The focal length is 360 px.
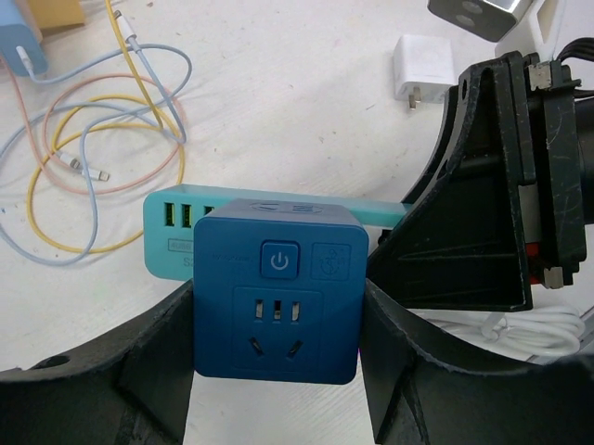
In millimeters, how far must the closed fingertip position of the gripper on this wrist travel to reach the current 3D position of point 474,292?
84

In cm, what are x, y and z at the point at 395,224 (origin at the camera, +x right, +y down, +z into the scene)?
(4.6, 0.0, 17.8)

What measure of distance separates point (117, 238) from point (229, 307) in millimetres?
231

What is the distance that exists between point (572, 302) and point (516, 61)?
293 millimetres

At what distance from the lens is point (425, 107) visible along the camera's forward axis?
370 millimetres

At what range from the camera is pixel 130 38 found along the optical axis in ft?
0.753

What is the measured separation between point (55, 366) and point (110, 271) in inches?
10.15

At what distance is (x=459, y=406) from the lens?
5.7cm

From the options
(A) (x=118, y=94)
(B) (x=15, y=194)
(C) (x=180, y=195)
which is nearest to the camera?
(C) (x=180, y=195)

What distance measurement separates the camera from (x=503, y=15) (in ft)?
0.511

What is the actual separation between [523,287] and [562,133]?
0.062 metres

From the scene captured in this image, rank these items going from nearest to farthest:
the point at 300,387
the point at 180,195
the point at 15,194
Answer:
the point at 180,195 < the point at 300,387 < the point at 15,194

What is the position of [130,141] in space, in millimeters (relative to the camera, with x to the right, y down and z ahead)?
(-161, -78, 334)

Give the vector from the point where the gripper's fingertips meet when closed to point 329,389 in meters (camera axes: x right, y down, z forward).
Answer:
(0.030, 0.109, 0.144)

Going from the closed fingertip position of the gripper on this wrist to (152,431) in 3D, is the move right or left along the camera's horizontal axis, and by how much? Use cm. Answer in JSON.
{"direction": "left", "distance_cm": 3.0}

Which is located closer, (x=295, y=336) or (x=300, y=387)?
(x=295, y=336)

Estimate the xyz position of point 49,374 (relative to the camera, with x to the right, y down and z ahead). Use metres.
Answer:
(-0.045, 0.026, 0.063)

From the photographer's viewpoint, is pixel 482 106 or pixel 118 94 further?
pixel 118 94

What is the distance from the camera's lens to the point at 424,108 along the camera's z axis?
0.370 m

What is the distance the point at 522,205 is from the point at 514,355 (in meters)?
0.229

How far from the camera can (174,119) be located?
0.343 m

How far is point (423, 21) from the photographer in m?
0.400

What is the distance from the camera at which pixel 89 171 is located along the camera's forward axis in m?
0.320

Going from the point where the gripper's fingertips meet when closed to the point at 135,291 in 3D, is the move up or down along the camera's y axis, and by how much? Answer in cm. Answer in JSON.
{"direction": "down", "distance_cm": 3.1}

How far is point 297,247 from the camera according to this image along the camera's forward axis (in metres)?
0.120

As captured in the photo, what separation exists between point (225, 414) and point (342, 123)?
0.915 ft

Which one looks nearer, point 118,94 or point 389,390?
point 389,390
